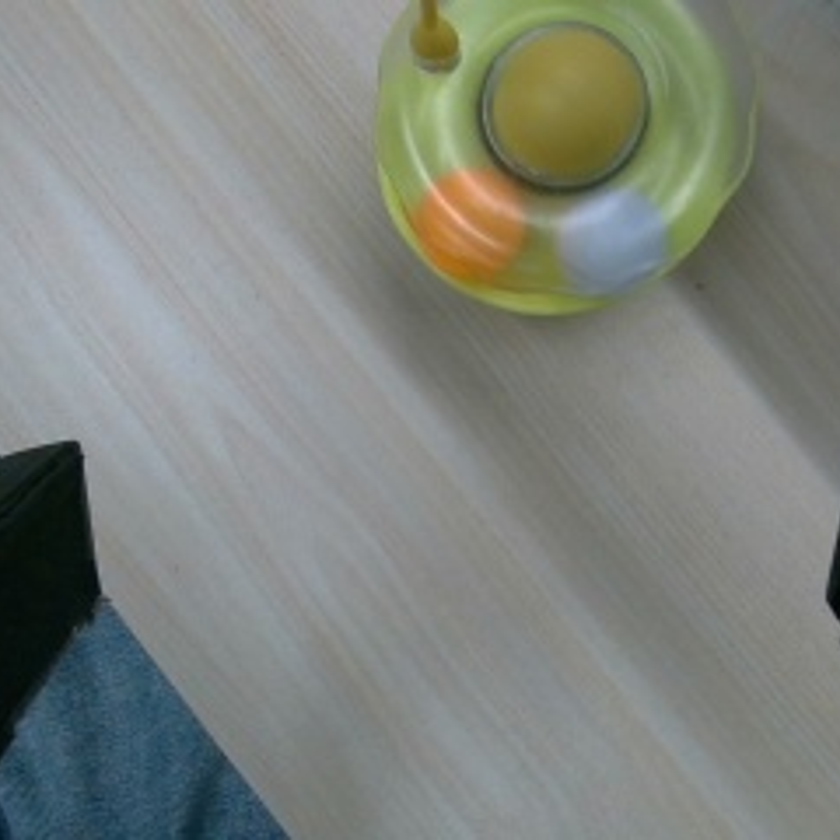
> Judging by the image, how wide do you think the white ball at <614, 229> is?
[a] 1 cm
[b] 2 cm
[c] 4 cm
[d] 8 cm
b
> Before the grasp: does the orange ball at <470, 222> fit within a 1 cm grip aperture?
[a] No
[b] Yes
a
